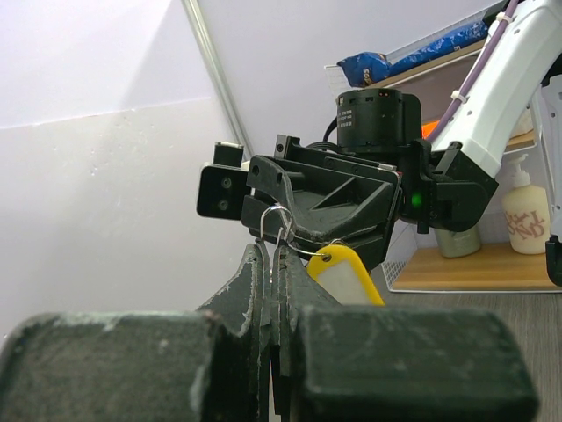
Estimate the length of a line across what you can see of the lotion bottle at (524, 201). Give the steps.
Actual span ≈ 18.5 cm
Opposite edges: (516, 158), (535, 253)
Span in the image = √((535 - 516)² + (253 - 158)²) = 97 px
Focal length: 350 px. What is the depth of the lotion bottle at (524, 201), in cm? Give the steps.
Distance = focal length · actual span / span in the image = 350 · 18.5 / 97 = 66.8 cm
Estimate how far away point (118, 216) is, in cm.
76.6
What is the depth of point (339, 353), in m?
0.03
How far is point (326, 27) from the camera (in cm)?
80.3
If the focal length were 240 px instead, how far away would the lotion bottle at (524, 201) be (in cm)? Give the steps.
Distance = focal length · actual span / span in the image = 240 · 18.5 / 97 = 45.8 cm
